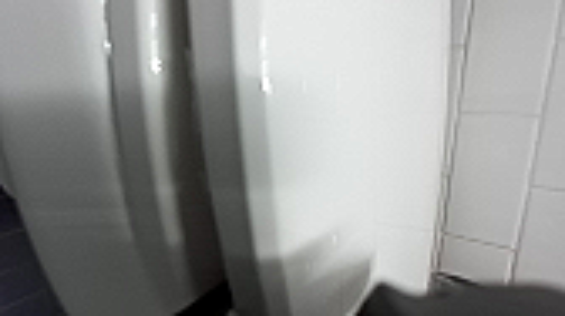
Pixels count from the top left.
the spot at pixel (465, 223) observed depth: 419 millimeters
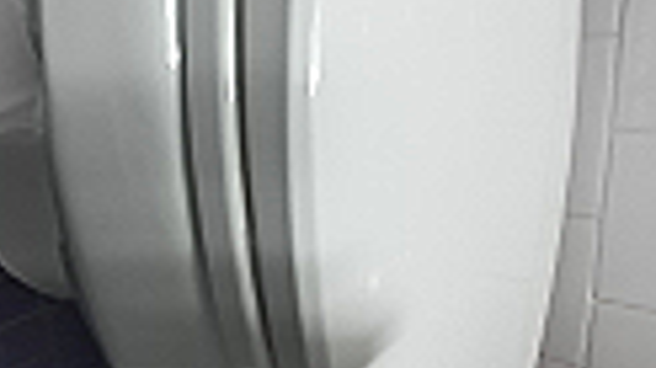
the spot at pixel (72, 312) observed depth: 547 millimeters
